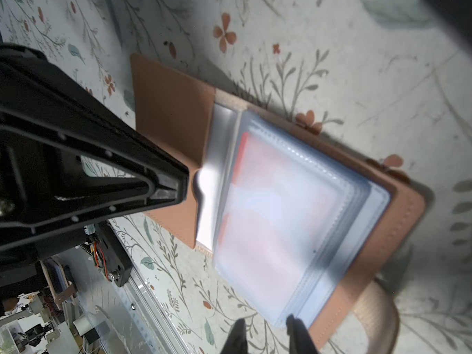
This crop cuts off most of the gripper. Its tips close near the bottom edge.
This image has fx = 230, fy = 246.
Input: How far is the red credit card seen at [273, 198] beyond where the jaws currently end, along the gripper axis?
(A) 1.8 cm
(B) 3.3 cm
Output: (B)
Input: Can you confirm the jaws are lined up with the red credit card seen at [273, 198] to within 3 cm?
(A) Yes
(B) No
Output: (B)
